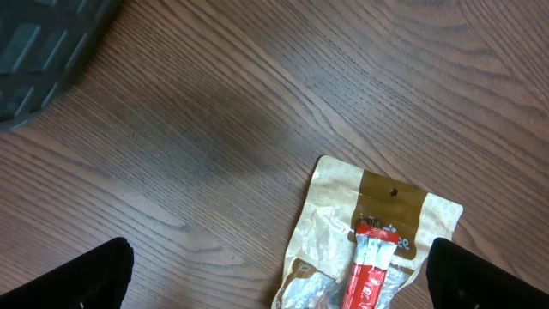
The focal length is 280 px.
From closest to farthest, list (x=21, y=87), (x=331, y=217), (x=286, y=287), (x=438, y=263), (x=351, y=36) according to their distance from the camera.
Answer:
1. (x=438, y=263)
2. (x=21, y=87)
3. (x=351, y=36)
4. (x=331, y=217)
5. (x=286, y=287)

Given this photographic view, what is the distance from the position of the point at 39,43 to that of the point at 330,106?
0.194 meters

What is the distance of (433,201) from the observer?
26.4 centimetres

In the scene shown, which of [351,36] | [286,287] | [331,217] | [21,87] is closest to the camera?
[21,87]

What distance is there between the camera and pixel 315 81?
22.8cm

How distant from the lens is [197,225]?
0.255m

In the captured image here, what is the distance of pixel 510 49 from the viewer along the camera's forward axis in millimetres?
234

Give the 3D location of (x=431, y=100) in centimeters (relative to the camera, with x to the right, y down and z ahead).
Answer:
(13.5, -4.7, 24.0)

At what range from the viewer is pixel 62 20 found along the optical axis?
5.95 inches

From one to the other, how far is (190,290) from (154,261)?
4.7 cm

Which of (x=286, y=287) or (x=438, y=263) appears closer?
(x=438, y=263)

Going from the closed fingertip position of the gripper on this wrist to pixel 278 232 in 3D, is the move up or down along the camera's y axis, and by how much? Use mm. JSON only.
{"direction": "down", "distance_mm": 38}

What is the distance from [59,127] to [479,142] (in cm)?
36.4

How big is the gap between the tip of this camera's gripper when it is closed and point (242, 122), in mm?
153

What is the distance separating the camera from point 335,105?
0.235 metres

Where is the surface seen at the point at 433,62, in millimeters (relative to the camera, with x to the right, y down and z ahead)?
(133, -78, 232)

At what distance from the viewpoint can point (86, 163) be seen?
0.764ft

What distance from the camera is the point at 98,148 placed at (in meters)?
0.230

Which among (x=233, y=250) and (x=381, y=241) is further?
(x=233, y=250)

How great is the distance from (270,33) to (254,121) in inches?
2.77

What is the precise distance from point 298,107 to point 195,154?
0.095 meters

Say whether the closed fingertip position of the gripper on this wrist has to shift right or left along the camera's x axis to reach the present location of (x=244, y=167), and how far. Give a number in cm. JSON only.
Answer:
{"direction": "left", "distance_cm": 2.6}

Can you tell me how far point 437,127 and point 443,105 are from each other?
2.0 centimetres

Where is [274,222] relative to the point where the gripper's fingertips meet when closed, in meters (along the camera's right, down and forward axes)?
(0.000, 0.029, 0.164)

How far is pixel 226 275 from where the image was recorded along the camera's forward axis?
0.272m

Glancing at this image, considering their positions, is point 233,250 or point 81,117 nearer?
point 81,117

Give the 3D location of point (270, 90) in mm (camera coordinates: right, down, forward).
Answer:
(-4, -53, 227)
